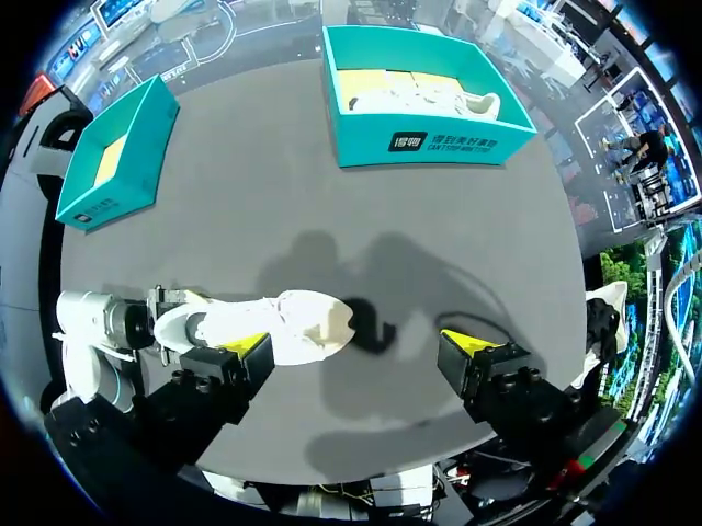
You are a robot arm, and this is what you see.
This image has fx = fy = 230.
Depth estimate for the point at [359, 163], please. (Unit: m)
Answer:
0.388 metres
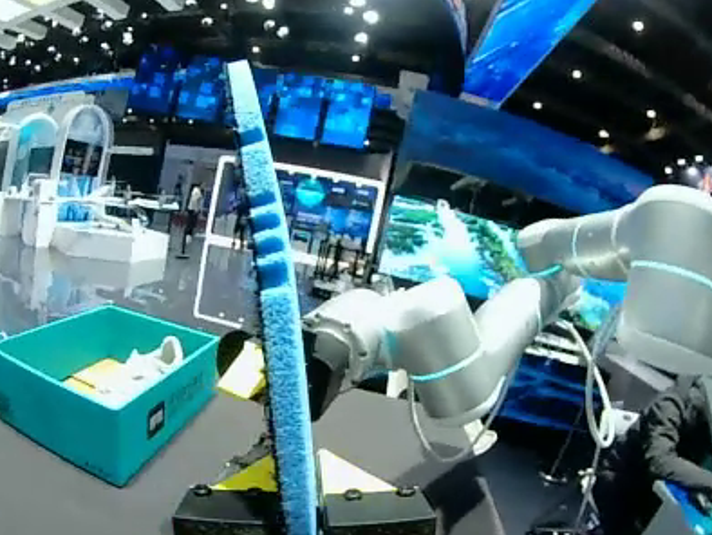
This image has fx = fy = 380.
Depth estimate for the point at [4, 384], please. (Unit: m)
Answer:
0.390 metres
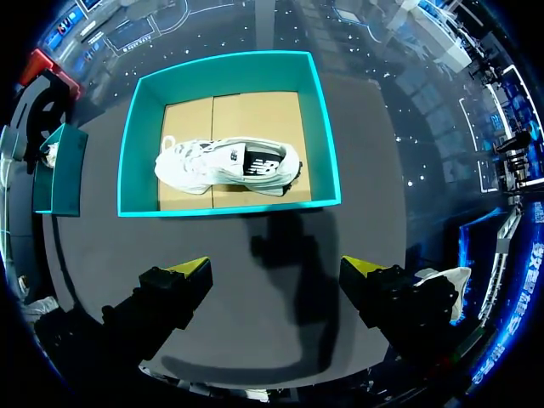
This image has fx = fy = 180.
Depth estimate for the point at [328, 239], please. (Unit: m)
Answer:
0.380 metres
